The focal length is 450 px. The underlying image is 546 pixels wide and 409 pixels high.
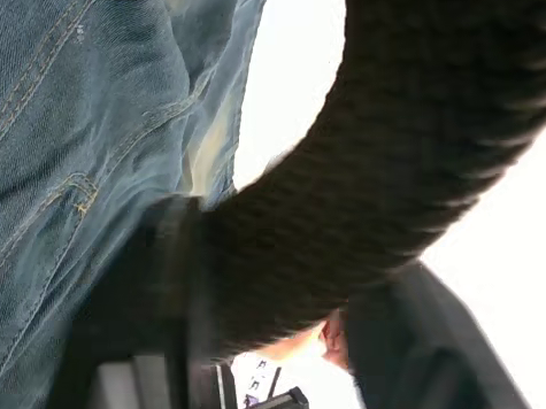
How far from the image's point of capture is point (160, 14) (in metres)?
0.203

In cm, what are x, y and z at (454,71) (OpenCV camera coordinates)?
(2.5, -1.8, 6.3)

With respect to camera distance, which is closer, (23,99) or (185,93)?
(23,99)

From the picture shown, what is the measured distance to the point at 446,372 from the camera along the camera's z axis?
0.064m

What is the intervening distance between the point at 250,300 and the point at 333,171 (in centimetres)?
2.9

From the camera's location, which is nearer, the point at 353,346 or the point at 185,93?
the point at 353,346

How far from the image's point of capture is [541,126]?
0.065m

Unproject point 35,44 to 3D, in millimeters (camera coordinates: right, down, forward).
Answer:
(-84, -56, 150)

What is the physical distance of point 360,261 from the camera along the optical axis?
0.072 metres

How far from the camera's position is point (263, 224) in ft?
0.251

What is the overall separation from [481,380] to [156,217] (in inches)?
2.12

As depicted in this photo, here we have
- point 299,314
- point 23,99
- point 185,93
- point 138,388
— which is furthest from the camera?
point 185,93

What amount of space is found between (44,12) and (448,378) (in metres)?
0.161

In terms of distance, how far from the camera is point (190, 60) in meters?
0.277

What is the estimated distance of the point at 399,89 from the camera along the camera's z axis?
66 mm

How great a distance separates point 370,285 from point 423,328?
0.035ft

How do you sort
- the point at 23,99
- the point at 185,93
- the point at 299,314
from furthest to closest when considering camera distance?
1. the point at 185,93
2. the point at 23,99
3. the point at 299,314

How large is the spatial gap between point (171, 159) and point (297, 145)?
235mm

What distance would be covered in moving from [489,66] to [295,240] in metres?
0.037

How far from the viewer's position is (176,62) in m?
0.244

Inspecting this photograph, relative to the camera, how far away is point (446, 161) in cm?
6.6

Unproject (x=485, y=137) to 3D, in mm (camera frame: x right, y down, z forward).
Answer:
(30, -9, 65)

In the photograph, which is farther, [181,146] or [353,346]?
[181,146]
